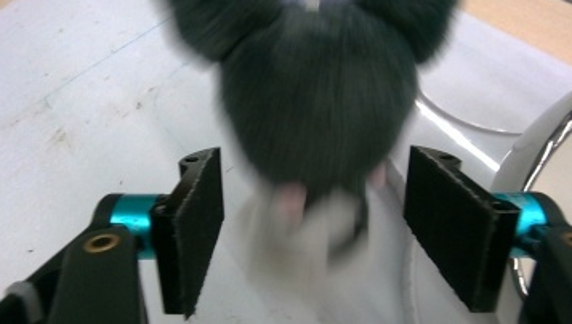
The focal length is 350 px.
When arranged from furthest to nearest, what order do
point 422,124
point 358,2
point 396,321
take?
point 422,124 → point 396,321 → point 358,2

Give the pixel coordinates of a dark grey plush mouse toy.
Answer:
(316, 89)

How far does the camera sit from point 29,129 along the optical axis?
0.760 ft

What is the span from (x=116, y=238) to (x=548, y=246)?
8.1 cm

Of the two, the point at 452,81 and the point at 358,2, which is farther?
the point at 452,81

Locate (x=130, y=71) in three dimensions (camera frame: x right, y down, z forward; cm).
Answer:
(-11.2, -6.5, 24.8)

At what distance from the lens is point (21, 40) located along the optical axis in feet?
0.915

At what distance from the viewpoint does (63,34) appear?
0.277 meters

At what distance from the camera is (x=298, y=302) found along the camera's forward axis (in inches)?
6.39

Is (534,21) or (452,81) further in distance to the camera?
(534,21)

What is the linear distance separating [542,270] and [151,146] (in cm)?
20.1

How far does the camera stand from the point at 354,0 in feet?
0.368

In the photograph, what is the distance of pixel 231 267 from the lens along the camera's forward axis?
0.570 ft

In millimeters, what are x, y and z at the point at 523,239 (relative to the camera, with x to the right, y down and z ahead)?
(49, 16, 73)

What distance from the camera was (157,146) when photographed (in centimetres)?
21.3

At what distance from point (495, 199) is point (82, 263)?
0.271 feet

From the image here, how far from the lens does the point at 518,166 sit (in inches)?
4.15

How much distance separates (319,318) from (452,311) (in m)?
0.056
